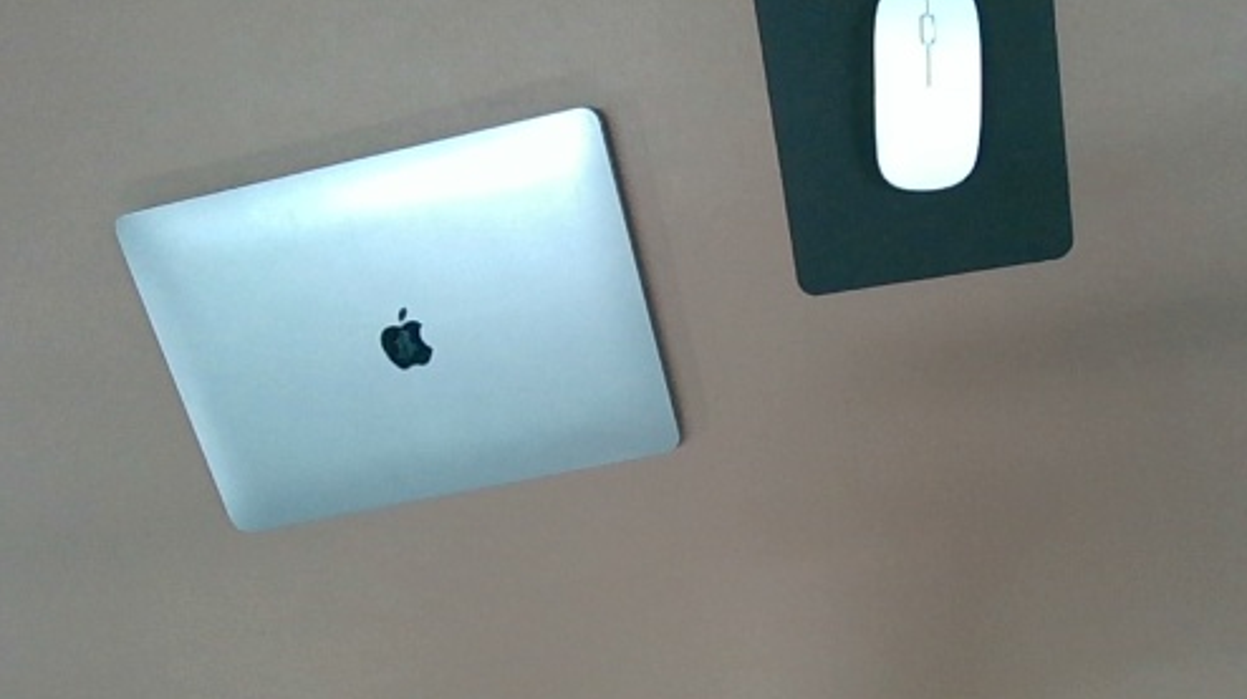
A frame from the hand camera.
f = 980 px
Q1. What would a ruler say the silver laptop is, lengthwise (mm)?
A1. 306 millimeters.

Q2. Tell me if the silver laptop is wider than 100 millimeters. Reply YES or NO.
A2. YES.

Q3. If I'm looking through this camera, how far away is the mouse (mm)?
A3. 527 millimeters.

